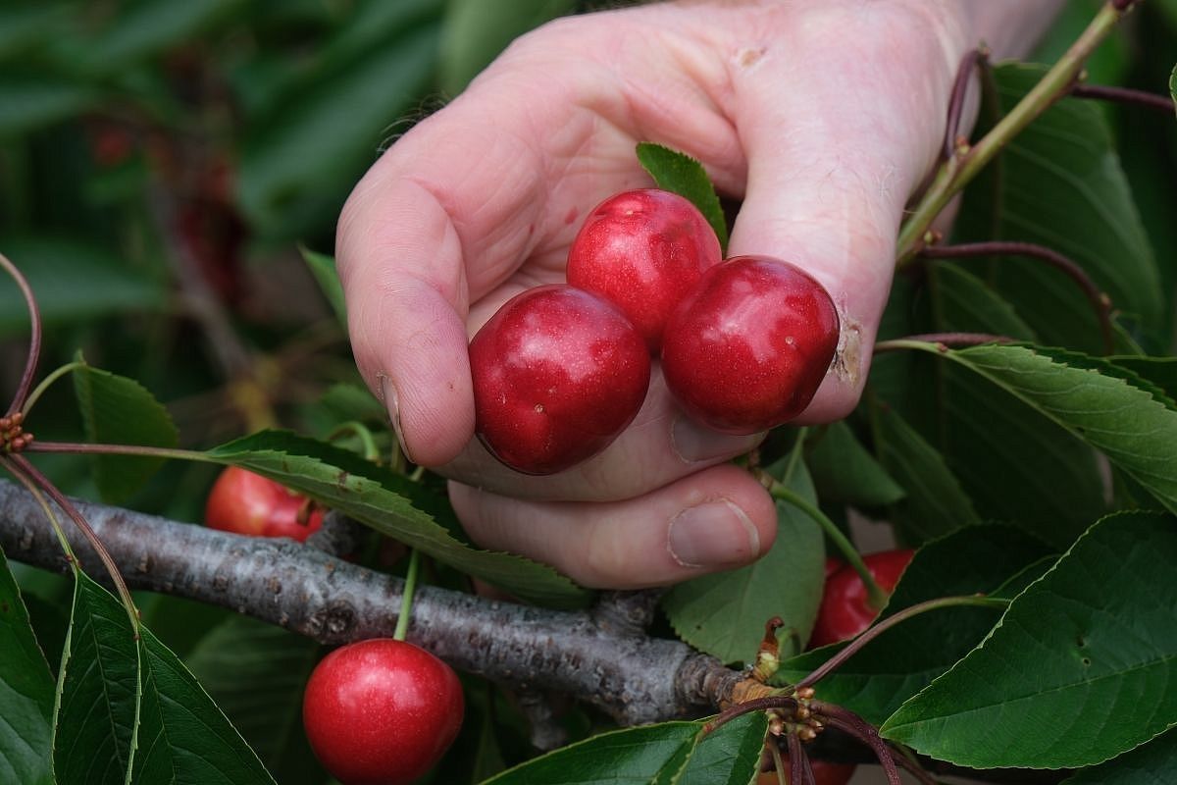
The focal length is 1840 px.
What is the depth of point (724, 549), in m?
0.268
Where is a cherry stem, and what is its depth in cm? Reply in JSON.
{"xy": [893, 623], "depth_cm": 25.9}
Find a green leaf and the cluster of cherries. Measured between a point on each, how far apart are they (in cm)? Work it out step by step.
Green leaf: at (389, 508), depth ≈ 25.8 cm
Cluster of cherries: at (639, 316), depth ≈ 26.0 cm
Gap across the image ≈ 4.4 cm
Depth gap = 26.0 − 25.8 = 0.2 cm
Distance = √(gap across the image² + depth gap²) = √(4.4² + 0.2²) = 4.4 cm
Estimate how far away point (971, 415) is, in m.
0.337
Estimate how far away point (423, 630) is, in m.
0.277
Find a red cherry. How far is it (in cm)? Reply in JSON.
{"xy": [554, 379], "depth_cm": 24.1}
